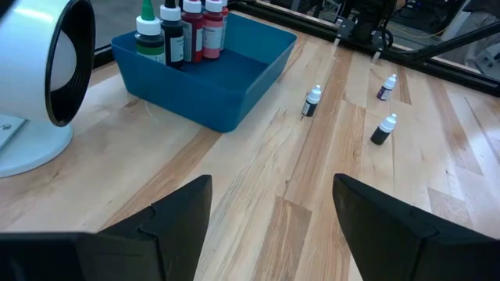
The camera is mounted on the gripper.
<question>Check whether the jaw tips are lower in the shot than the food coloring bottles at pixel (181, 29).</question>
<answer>Yes.</answer>
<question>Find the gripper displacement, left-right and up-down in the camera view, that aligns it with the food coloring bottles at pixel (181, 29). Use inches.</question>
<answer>In the wrist camera view, aligning the jaws with the food coloring bottles at pixel (181, 29) takes a move of 4.4 inches to the left and 3.4 inches up.</answer>
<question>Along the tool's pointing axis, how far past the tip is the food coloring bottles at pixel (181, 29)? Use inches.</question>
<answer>Depth-wise, along the approach, the food coloring bottles at pixel (181, 29) lies in front of the fingers by 11.5 inches.</answer>
